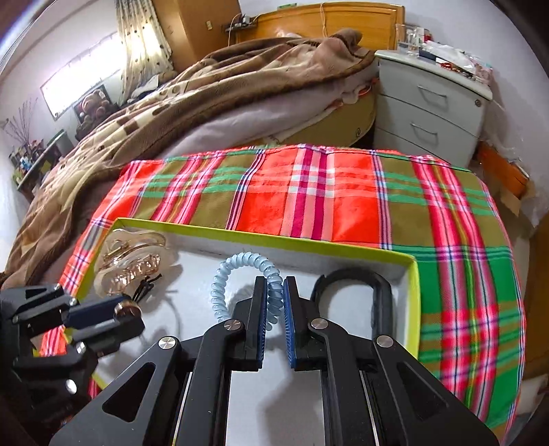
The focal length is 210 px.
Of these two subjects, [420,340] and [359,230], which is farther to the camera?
[359,230]

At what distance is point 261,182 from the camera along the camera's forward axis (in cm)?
20.7

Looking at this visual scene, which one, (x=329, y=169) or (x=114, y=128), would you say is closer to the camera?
(x=329, y=169)

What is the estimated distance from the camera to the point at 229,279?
158mm

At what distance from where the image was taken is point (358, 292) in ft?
0.44

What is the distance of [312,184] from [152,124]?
1.432ft

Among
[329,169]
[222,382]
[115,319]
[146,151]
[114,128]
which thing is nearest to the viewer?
[222,382]

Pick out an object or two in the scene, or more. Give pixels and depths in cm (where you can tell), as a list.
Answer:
- clip [132, 263]
- black band [357, 288]
- tray [410, 274]: 10.9 cm

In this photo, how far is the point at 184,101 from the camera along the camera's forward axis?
0.41 m

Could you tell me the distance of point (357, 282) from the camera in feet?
0.45

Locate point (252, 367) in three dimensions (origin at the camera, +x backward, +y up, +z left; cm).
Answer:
(-6.5, -5.0, 0.8)

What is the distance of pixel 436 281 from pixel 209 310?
0.18 metres

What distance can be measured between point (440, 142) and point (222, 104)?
0.67m

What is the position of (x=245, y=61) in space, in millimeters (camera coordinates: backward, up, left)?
(-726, 761, 126)

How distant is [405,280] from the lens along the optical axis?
0.373 ft

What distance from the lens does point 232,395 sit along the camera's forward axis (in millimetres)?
107

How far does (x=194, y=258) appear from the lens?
17.5 cm

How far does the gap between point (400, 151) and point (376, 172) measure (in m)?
0.62
